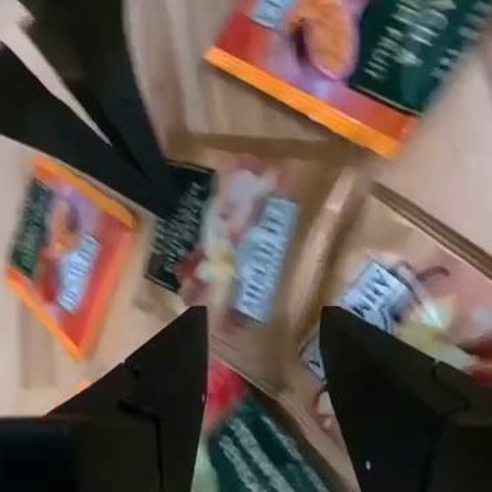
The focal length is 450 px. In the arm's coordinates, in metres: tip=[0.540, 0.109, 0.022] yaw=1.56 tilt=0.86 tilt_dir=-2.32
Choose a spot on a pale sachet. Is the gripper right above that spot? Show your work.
Pale sachet: pixel (249, 253)
Going straight down, the gripper lands at: (305, 321)
Gap right in the picture ~ -0.017 m
Gap up in the picture ~ 0.020 m
Picture right, in the arm's axes = (cos(yaw), sin(yaw)) = (cos(1.56), sin(1.56)) = (0.011, 1.000)
Picture up, in the arm's axes = (-sin(yaw), cos(yaw)) = (-1.000, 0.011)
Move = gap right * picture right + gap up * picture up = -0.017 * (0.011, 1.000) + 0.020 * (-1.000, 0.011) = (-0.020, -0.017) m
Target = tip + move = (0.540, 0.109) + (-0.020, -0.017) = (0.520, 0.092) m
Length of the move = sqrt((-0.020)**2 + (-0.017)**2) = 0.026 m
Lined up (within 0.02 m)? 0.026 >= 0.02, so no
